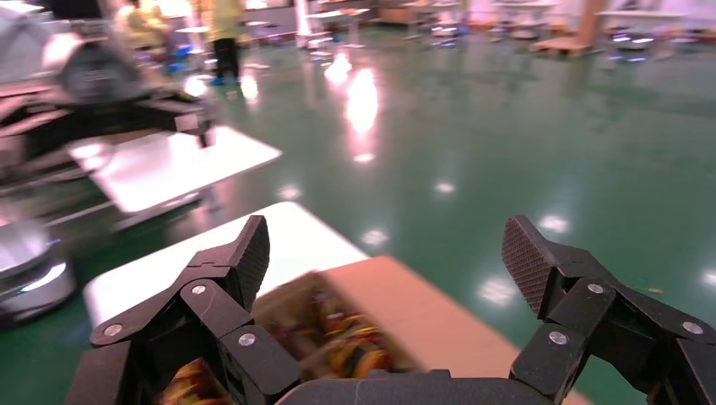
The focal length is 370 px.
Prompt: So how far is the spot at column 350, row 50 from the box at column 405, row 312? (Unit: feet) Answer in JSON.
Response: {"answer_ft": 22.6}

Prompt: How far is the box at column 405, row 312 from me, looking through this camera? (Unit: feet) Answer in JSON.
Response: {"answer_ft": 1.5}

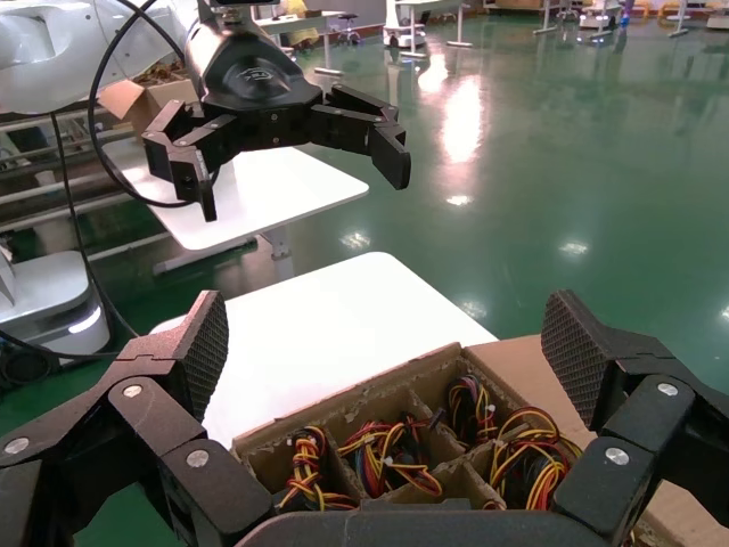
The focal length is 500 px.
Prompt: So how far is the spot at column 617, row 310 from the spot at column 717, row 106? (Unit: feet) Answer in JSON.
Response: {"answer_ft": 10.6}

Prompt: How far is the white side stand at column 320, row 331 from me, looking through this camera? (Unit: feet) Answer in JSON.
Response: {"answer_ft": 3.0}

